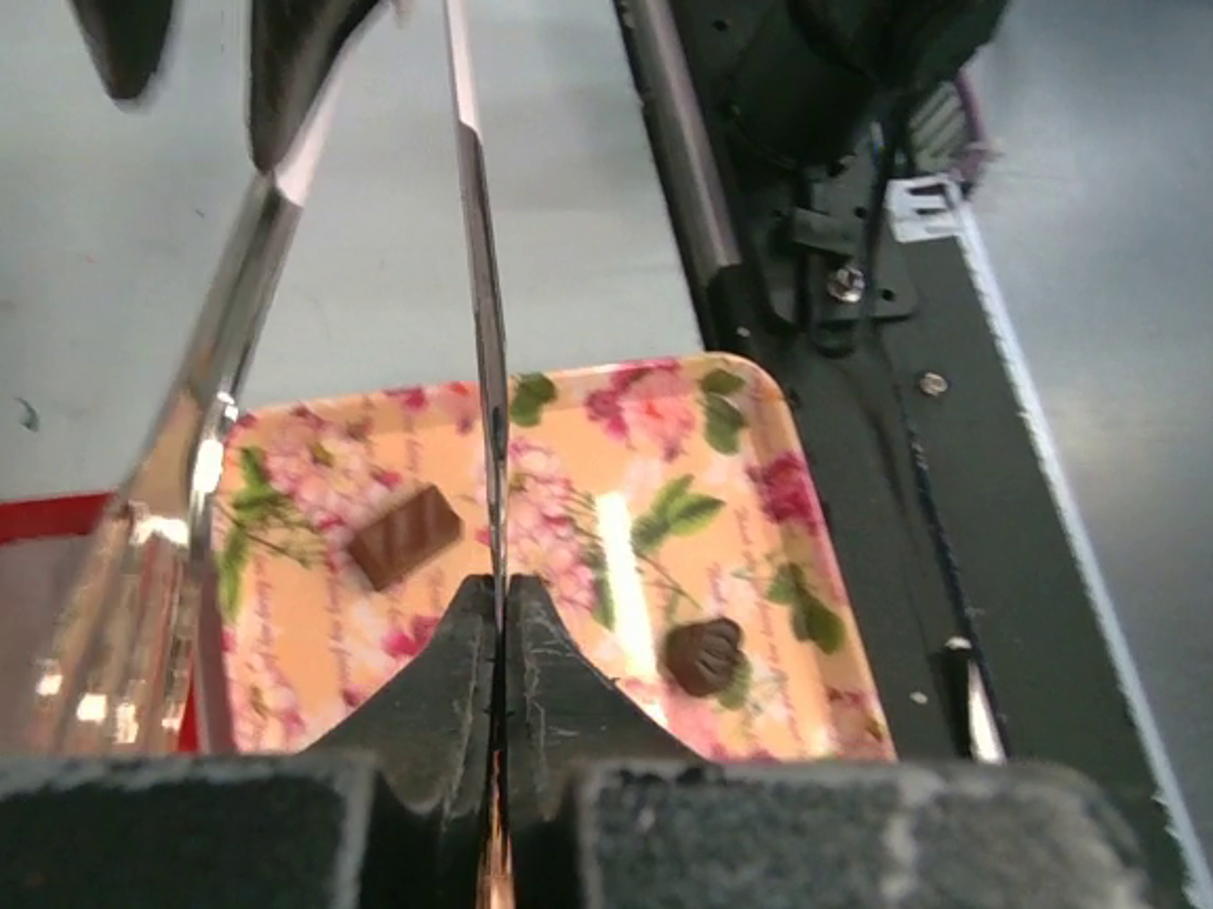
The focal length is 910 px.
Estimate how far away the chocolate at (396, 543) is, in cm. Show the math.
Actual size ≈ 3.7 cm
Endpoints: (360, 568), (451, 507)
Size in the image = √((451 − 360)² + (568 − 507)²) = 110 px
Depth = focal length × actual size / size in the image = 910 × 3.7 / 110 = 30.6 cm
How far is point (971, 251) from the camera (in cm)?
40.4
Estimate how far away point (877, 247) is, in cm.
38.5
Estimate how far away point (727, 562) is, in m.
0.336
